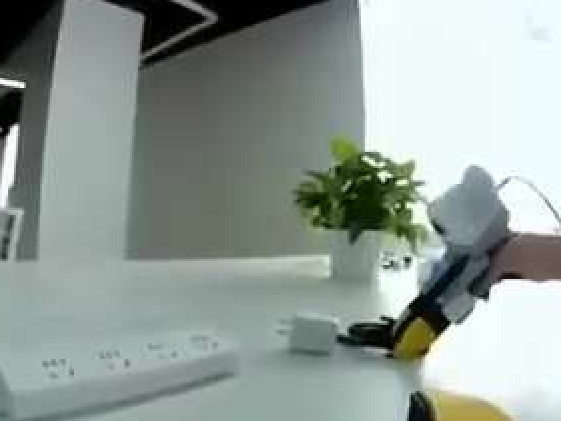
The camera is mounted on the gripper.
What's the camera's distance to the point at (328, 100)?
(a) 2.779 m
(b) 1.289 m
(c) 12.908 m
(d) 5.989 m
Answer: (a)
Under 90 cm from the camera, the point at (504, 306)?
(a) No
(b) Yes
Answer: (b)
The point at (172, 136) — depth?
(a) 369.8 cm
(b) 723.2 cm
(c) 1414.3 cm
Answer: (a)
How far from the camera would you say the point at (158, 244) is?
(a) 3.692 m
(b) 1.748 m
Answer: (a)
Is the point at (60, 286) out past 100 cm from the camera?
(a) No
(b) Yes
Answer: (a)
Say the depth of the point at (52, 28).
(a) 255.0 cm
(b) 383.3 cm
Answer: (a)
